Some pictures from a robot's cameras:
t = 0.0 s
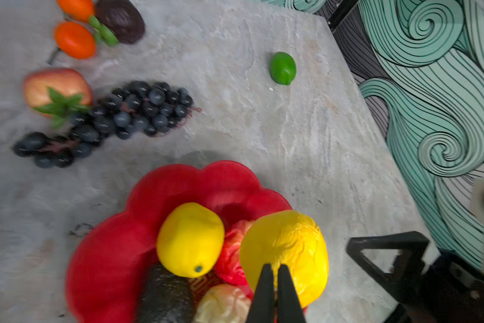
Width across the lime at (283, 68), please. Approximately 0.056 m.
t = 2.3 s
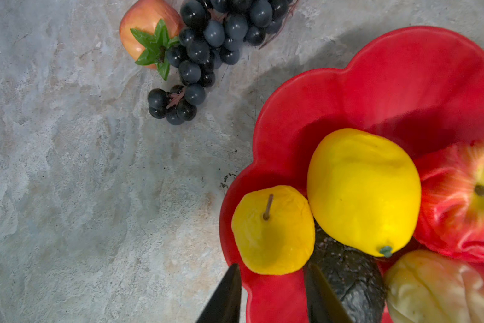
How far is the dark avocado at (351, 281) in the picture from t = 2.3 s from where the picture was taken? Approximately 0.135 m.
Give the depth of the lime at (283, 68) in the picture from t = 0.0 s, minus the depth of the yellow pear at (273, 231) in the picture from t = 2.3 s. 0.314 m.
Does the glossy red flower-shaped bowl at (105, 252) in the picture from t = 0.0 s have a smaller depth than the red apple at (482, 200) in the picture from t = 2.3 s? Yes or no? No.
